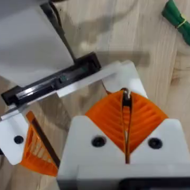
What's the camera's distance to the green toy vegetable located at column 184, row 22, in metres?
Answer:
0.352 metres
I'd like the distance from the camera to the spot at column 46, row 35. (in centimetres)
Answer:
14.5 centimetres
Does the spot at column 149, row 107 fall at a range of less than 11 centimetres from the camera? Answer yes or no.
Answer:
no
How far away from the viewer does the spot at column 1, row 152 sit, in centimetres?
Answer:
41.7 centimetres
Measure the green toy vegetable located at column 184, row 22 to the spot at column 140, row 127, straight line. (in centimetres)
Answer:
29.1 centimetres
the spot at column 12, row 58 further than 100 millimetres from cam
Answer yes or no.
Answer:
yes
